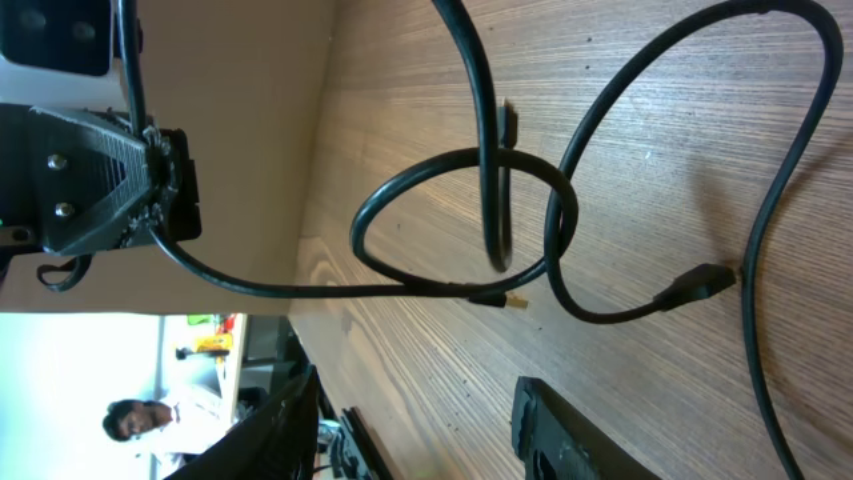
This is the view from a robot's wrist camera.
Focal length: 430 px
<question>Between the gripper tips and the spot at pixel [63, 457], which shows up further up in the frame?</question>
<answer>the gripper tips</answer>
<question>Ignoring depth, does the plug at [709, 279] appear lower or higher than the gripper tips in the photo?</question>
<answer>higher</answer>
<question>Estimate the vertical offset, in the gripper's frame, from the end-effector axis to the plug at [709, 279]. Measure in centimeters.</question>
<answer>down by 4.6 centimeters</answer>
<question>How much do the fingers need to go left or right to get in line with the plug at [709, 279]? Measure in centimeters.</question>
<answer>right by 15.6 centimeters</answer>
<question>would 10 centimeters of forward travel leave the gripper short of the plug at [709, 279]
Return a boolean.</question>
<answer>true</answer>
